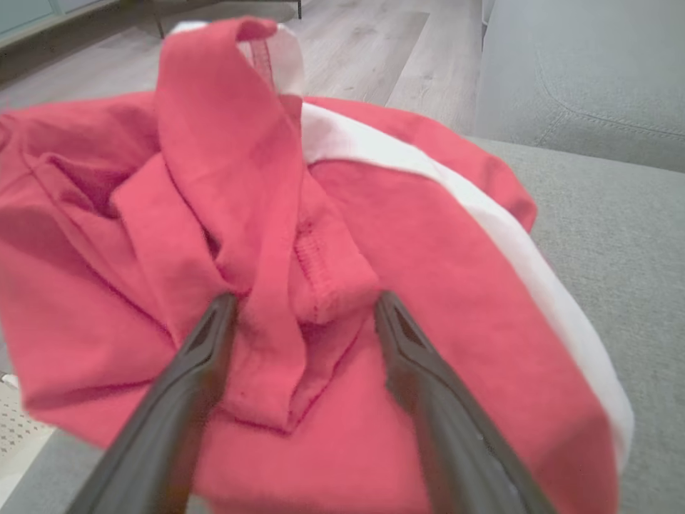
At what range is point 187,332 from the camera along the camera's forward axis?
88 mm

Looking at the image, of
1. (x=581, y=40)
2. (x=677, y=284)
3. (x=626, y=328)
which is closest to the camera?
(x=626, y=328)

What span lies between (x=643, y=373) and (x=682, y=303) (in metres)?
0.057

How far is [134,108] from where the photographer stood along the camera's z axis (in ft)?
0.348

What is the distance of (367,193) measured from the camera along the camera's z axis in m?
0.107

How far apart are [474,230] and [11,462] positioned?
665 millimetres

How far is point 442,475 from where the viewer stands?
0.064 m

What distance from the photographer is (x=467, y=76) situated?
137.6 centimetres

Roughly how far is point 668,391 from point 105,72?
184.6 centimetres

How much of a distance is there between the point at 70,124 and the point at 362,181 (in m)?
0.087

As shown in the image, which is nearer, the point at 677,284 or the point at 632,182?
the point at 677,284

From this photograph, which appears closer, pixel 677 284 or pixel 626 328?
pixel 626 328

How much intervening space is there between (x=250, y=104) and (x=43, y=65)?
6.765ft

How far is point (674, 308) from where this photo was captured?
0.184 m

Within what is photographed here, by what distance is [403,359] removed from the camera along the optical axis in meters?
0.081

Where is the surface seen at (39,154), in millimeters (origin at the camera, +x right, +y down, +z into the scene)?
(-82, -28, 86)

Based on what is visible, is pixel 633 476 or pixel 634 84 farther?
pixel 634 84

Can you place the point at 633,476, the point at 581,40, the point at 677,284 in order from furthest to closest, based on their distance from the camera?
the point at 581,40, the point at 677,284, the point at 633,476

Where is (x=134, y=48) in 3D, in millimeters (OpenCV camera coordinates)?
(-980, -993, 1558)

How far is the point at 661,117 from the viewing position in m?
0.422

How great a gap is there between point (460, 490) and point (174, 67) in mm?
121

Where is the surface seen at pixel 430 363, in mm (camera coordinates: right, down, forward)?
(19, 23, 78)

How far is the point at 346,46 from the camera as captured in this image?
1.562 m
